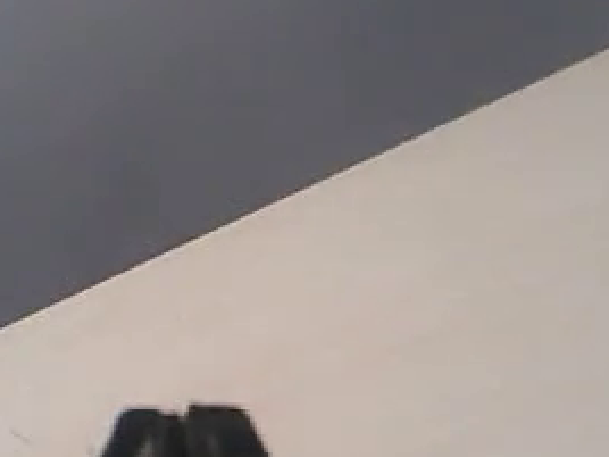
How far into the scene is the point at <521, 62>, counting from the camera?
about 101.9 cm
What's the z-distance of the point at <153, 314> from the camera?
about 64.6 cm
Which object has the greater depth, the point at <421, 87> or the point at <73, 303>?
the point at <421, 87>
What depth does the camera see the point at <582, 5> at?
about 101.7 cm
